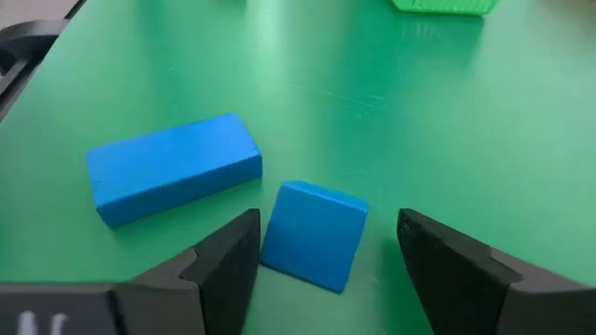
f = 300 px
[request] Getting the blue bar located at <172, 167> to the small blue block located at <315, 232> means moving it which way on screen, right or left?
1) left 2) right
[reply] 2)
[request] Estimate the width of the blue bar located at <172, 167>: is it above 6 cm?
1) No 2) Yes
[reply] 1)
[request] To put the blue bar located at <172, 167> at the small blue block located at <315, 232>, which way in the frame must it move? Pick up or down.
1) down 2) up
[reply] 1)
